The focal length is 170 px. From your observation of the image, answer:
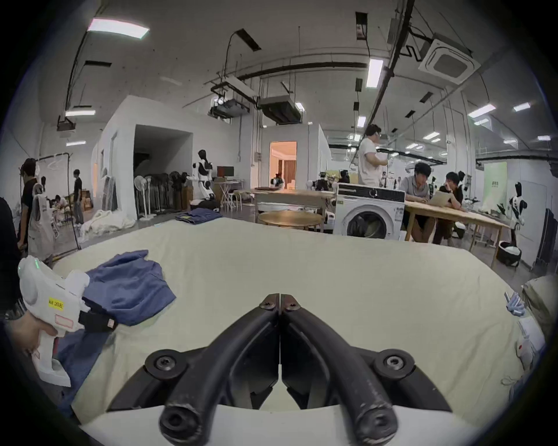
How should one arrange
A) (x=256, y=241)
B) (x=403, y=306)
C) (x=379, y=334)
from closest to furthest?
(x=379, y=334) → (x=403, y=306) → (x=256, y=241)

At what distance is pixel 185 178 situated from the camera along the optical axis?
3910 millimetres

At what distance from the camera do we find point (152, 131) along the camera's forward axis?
3309 millimetres

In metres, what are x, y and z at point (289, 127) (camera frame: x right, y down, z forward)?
(0.405, -3.791, 5.880)

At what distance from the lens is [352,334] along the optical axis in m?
0.261

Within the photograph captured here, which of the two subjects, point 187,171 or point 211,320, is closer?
point 211,320

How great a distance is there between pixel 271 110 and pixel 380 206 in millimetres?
5263

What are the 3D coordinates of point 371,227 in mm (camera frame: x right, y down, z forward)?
(791, 40, 1271)

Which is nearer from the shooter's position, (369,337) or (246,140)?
(369,337)

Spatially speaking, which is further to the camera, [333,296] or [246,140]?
[246,140]

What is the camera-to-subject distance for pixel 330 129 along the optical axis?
25.876 ft

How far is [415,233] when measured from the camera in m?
1.597

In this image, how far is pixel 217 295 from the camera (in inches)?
14.62

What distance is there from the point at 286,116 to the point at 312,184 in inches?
154.94

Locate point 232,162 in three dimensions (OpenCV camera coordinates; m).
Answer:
(-1.820, -2.349, 5.998)

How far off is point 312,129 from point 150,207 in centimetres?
611.2

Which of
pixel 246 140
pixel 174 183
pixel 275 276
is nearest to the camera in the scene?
pixel 275 276

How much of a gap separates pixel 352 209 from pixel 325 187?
4.913 ft

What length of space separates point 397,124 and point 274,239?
33.471 feet

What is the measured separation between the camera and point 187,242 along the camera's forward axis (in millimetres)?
677

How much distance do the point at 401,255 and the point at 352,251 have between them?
0.246 m

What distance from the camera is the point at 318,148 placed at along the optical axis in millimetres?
5781

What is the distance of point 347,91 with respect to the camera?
220.33 inches
